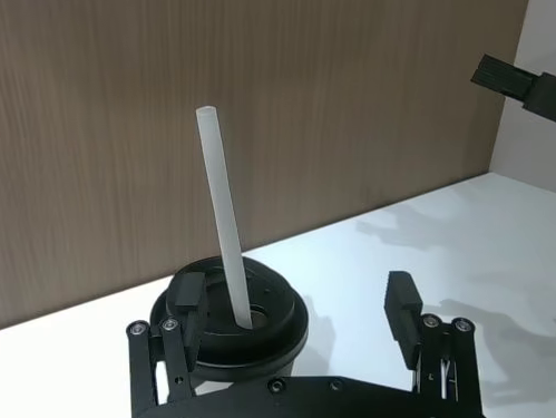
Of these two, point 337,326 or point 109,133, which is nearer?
point 109,133

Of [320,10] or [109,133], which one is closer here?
[109,133]

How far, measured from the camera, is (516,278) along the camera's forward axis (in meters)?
0.486

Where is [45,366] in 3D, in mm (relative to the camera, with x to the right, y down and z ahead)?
(-176, 119, 334)

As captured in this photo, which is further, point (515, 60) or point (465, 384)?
point (515, 60)

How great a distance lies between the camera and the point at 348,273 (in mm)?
474

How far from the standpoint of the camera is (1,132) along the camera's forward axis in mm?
315

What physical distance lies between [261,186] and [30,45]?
25.6 centimetres

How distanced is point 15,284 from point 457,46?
60.9 cm

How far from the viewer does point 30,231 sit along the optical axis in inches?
13.94

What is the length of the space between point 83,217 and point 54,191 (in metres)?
0.035

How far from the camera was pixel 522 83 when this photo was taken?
26.9 cm

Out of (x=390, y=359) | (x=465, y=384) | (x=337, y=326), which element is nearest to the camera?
(x=465, y=384)

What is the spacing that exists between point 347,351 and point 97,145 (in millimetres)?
268

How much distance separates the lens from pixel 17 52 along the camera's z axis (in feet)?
0.994

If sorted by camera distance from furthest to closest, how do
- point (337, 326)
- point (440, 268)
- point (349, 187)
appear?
point (349, 187), point (440, 268), point (337, 326)

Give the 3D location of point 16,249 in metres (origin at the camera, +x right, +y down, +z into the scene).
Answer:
(-0.210, 0.032, 0.352)

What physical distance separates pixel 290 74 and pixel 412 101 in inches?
8.78

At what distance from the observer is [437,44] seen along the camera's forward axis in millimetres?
582

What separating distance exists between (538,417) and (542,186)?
0.547 meters

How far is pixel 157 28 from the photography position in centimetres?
35.5

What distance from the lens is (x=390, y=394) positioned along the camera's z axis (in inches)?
5.33

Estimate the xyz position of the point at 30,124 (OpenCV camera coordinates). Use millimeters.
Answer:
(-185, -63, 325)
